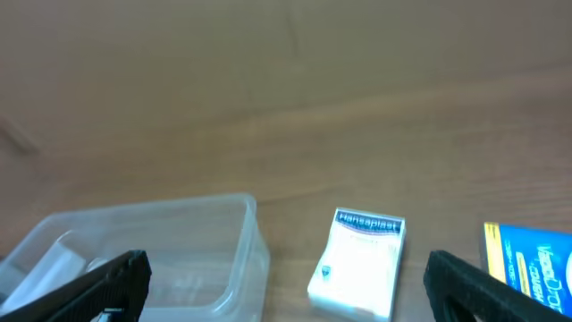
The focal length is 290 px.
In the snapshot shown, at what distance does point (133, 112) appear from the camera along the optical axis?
0.717 m

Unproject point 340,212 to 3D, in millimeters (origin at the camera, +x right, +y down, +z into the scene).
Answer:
(69, 63, 350)

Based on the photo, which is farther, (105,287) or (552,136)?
(552,136)

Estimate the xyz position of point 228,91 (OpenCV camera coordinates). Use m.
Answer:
(-0.124, -0.153, 0.651)

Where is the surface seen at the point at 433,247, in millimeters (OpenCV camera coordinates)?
(169, 99, 325)

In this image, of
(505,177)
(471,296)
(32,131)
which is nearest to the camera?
(471,296)

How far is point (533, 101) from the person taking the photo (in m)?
0.460

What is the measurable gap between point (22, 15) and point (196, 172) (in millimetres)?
493

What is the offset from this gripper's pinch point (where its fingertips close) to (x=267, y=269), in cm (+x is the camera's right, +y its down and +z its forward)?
(-1.9, 10.0, 26.1)

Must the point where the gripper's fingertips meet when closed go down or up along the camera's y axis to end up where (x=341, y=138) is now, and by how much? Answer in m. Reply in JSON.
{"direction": "up", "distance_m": 0.074}

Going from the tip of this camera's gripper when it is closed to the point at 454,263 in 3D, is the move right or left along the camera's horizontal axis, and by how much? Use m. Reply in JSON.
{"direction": "right", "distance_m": 0.048}

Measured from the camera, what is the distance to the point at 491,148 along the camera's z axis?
410mm

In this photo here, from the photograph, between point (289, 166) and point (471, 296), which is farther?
point (289, 166)

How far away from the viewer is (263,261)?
0.347m

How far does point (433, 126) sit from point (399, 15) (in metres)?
0.209

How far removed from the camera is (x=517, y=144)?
0.403m

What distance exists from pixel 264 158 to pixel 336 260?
278 mm

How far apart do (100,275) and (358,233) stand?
0.284m

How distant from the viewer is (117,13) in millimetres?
573

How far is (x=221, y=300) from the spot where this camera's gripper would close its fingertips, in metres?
0.177

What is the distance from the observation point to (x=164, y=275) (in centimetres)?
39.7

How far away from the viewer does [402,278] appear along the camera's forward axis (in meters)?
0.308

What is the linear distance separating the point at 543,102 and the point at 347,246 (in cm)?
41.1

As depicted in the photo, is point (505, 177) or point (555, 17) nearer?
point (505, 177)

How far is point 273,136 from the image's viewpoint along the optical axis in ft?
1.942

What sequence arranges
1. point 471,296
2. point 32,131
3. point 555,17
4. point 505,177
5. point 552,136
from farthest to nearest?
1. point 32,131
2. point 555,17
3. point 552,136
4. point 505,177
5. point 471,296

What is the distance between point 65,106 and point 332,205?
732mm
